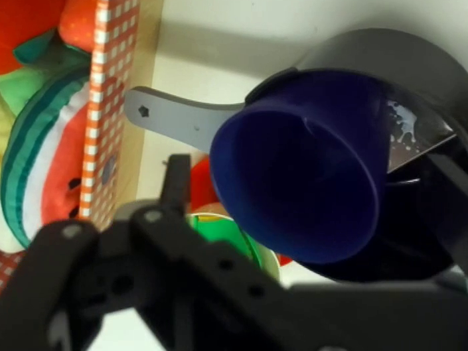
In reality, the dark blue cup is eight centimetres wide.
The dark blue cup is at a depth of twenty-seven centimetres.
